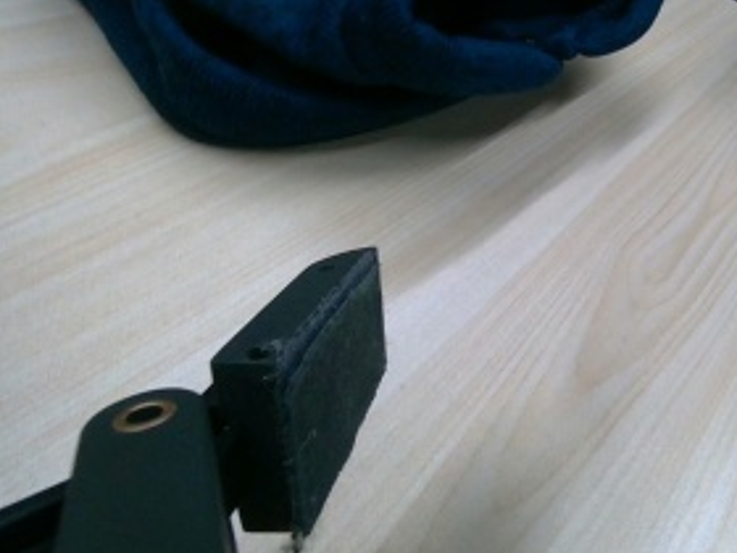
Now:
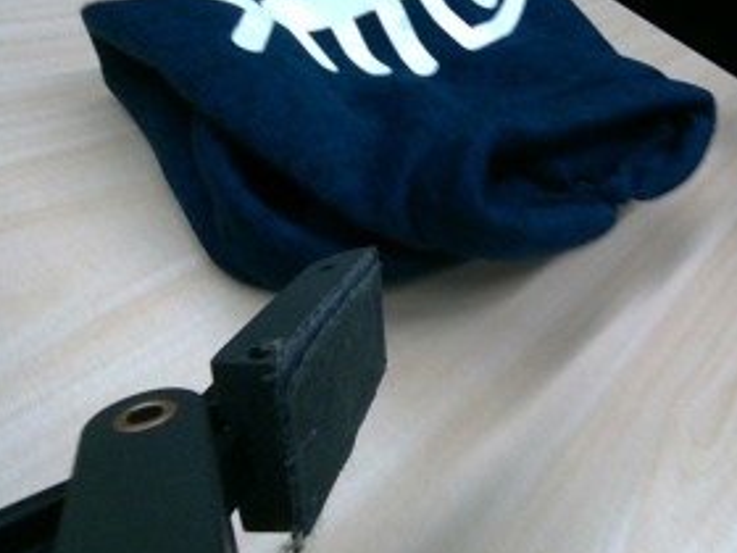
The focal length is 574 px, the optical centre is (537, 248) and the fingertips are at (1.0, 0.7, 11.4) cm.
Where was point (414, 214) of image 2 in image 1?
[348, 41]
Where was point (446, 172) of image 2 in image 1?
out of view
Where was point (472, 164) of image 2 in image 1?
out of view
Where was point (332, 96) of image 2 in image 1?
out of view
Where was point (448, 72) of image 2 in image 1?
out of view
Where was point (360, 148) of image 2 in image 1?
out of view
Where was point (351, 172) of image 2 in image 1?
[286, 13]
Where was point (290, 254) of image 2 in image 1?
[232, 94]
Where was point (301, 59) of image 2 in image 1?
out of view
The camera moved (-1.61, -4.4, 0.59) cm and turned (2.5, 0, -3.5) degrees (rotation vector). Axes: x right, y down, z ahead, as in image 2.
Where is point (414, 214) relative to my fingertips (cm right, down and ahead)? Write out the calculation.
Match in image 1: (348, 41)
Lens distortion: small
With the camera's turn undone = (348, 41) rotated by (-2.5, 0, 3.5) degrees = (363, 58)
Shift in y = 58 - 214 = -156 px
Pixels from centre = 58 - 248 = -190 px
Depth = (focal length × move down - pixels from centre × move ahead) / shift = (574 × (-4.4) - (-190) × 0.59) / (-156) = (-2525.6 - (-112.1)) / (-156) = -2413.5 / (-156) = 15.5 cm
Right of the camera = (x - centre x) × depth / focal length = (414 - 537) × 15.5 / 574 = -3.3 cm
Down from the camera = (y - centre y) × depth / focal length = (214 - 248) × 15.5 / 574 = -0.9 cm
From the fingertips = (right, down, depth) - fingertips = (-3.3, -0.9, 15.5) - (1.0, 0.7, 11.4) = (-4.3, -1.6, 4.1) cm
Between the fingers? no
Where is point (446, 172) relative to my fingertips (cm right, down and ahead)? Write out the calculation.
Match in image 1: out of view, so can't triangulate
Estimated depth ≈ 15.2 cm
Right of the camera = (x - centre x) × depth / focal length = (446 - 537) × 15.2 / 574 = -2.4 cm
Down from the camera = (y - centre y) × depth / focal length = (172 - 248) × 15.2 / 574 = -2.0 cm
From the fingertips = (right, down, depth) - fingertips = (-2.4, -2.0, 15.2) - (1.0, 0.7, 11.4) = (-3.4, -2.7, 3.8) cm
Between the fingers? no
